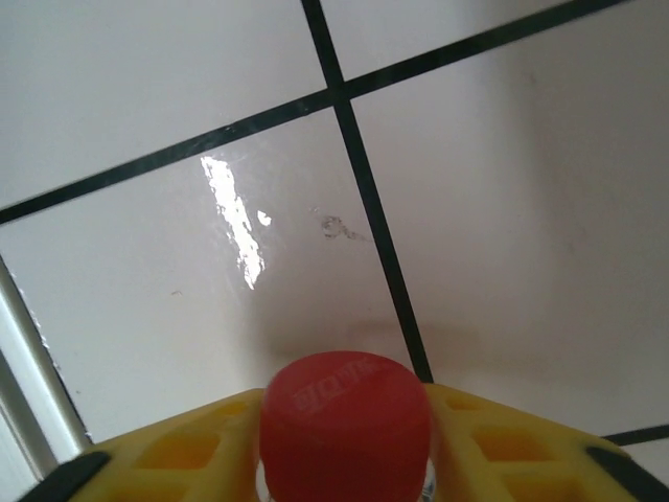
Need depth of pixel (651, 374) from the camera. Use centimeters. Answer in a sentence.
I'd say 9.7 centimetres.
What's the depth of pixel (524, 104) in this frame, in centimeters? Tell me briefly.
About 8.7 centimetres from the camera.
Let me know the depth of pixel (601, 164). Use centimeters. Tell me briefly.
About 8.8 centimetres.
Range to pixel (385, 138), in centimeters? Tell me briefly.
Maybe 9.2 centimetres.
